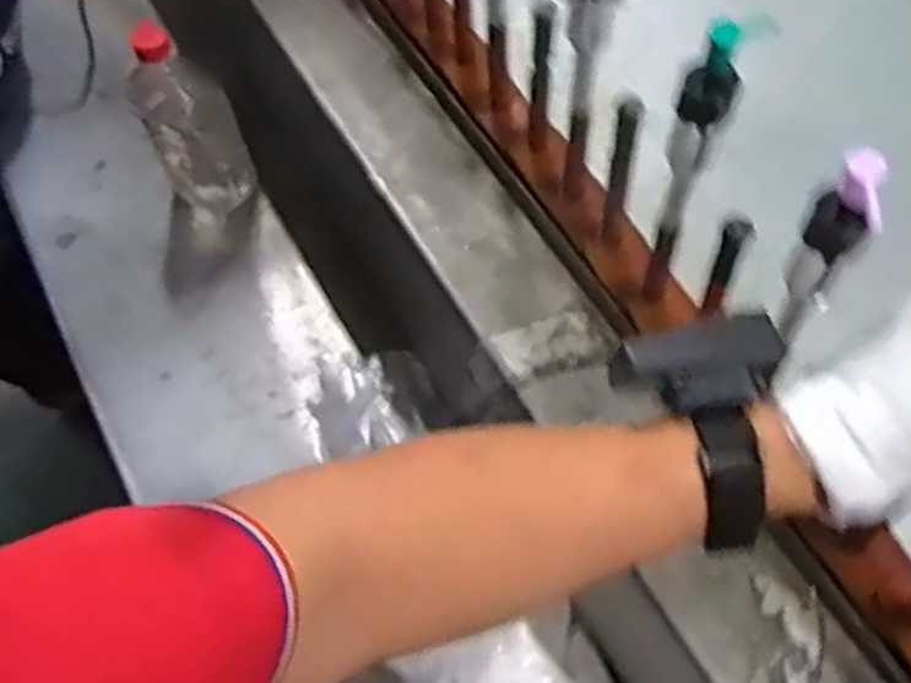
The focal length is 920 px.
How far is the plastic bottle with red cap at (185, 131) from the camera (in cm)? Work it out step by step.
Opposite edges: (142, 20), (231, 214)
Actual size ~ 18.8 cm
Apparent size = sqrt((231 - 142)**2 + (214 - 20)**2) = 213 px
Depth = focal length * actual size / apparent size = 920 * 18.8 / 213 = 81.2 cm
